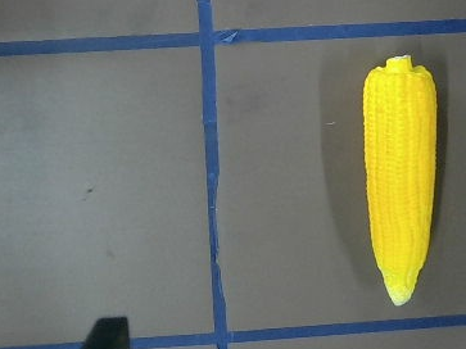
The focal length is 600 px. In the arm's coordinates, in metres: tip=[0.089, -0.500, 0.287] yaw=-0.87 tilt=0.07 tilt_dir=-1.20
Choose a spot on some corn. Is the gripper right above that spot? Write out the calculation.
Corn: at (398, 89)
Spot straight below the gripper: (258, 142)
Offset right in the picture ~ 0.093 m
Offset up in the picture ~ 0.042 m
Picture right, in the arm's axes = (cos(yaw), sin(yaw)) = (cos(-0.87), sin(-0.87)) = (0.645, -0.764)
Picture up, in the arm's axes = (-sin(yaw), cos(yaw)) = (0.764, 0.645)
Move = offset right * picture right + offset up * picture up = 0.093 * (0.645, -0.764) + 0.042 * (0.764, 0.645) = (0.092, -0.044) m
Target = tip + move = (0.089, -0.500) + (0.092, -0.044) = (0.181, -0.544) m
Length of the move = sqrt(0.092**2 + (-0.044)**2) = 0.102 m
Lined up (within 0.02 m)? 0.102 >= 0.02, so no
